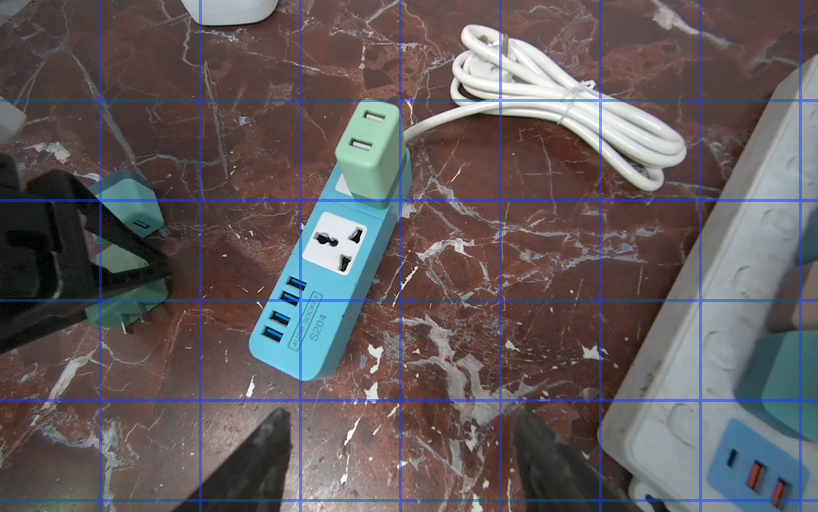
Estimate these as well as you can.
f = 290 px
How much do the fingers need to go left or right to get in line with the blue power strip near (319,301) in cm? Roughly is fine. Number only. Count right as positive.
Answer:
-5
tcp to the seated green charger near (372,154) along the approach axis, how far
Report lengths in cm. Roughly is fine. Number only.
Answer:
10
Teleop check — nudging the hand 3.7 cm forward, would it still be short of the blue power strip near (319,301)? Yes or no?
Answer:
yes
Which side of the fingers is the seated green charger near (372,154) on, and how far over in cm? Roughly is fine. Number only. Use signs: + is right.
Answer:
-1
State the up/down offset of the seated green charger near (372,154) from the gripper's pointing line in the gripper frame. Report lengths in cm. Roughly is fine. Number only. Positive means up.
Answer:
6
